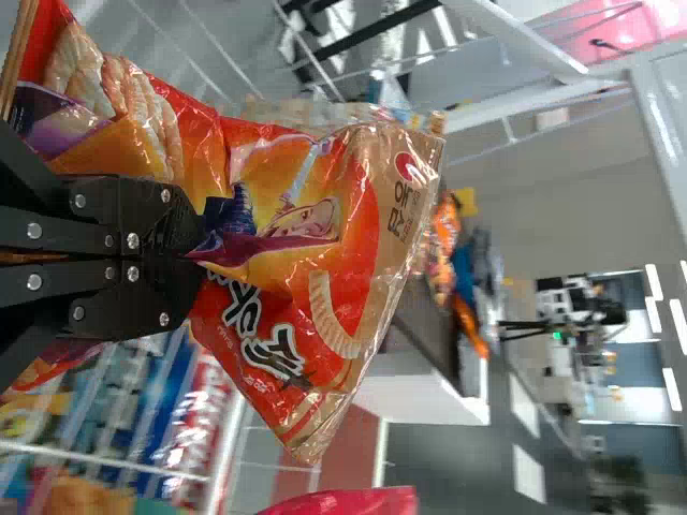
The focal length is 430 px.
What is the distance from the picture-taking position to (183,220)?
150 mm

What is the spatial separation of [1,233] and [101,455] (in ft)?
0.97

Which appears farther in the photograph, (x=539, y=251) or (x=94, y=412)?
(x=539, y=251)

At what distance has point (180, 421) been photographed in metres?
0.34

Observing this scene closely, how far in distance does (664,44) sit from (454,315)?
3.827 ft

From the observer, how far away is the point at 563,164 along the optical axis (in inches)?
66.80

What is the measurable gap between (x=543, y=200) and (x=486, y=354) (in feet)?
2.42

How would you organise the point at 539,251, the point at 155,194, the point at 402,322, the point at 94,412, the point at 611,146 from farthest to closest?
the point at 539,251, the point at 611,146, the point at 402,322, the point at 94,412, the point at 155,194

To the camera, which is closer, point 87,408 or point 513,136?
point 87,408

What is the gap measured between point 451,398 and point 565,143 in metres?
1.16

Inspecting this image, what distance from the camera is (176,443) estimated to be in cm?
33.5

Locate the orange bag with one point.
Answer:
[354, 246]

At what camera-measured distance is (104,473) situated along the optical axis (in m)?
0.29

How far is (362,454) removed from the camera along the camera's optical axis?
2.38 m

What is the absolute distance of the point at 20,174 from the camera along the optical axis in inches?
3.82

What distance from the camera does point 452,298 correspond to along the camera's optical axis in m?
1.42

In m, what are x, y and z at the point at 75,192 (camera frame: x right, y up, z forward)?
(-0.071, 0.016, 0.109)

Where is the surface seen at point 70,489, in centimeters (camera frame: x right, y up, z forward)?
(-16.3, -13.8, 24.5)
